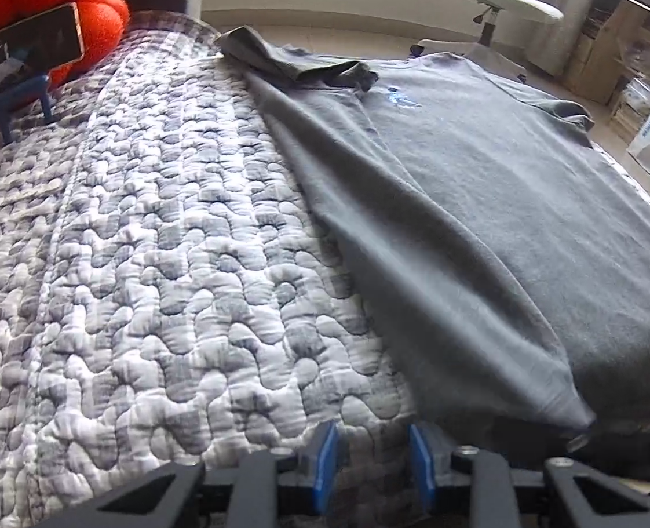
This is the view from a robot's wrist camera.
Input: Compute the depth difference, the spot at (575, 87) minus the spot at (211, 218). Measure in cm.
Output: about 167.5 cm
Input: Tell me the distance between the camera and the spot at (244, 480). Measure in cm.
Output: about 8.2 cm
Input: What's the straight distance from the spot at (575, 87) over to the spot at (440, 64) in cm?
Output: about 195.1 cm
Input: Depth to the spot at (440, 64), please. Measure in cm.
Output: about 54.5 cm
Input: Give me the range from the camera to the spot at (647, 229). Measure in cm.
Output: about 32.1 cm
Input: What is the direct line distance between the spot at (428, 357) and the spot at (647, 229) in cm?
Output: about 28.7 cm
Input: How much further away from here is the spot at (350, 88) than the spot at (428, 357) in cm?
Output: about 19.6 cm
